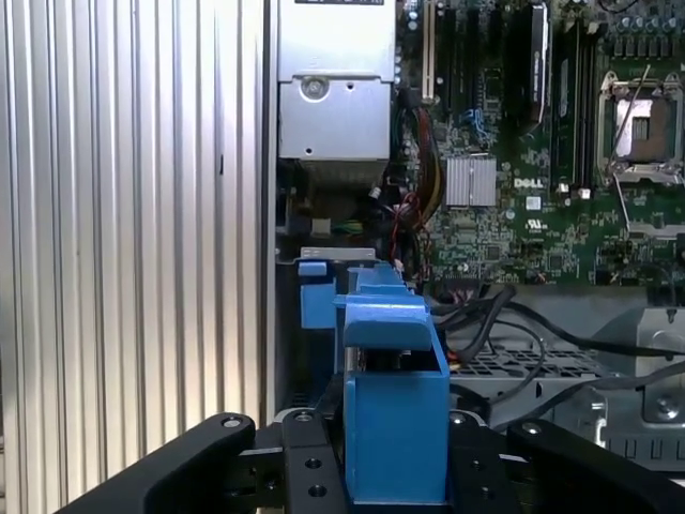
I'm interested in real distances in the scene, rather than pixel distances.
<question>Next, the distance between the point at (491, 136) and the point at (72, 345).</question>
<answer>About 437 mm.</answer>
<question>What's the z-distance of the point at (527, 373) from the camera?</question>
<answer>About 323 mm.</answer>
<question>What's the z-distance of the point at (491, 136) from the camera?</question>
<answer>About 380 mm.</answer>
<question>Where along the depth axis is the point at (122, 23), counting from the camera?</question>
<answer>About 389 mm.</answer>
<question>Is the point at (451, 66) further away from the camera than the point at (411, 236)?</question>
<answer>Yep.</answer>
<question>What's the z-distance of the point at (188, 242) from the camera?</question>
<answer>About 401 mm.</answer>
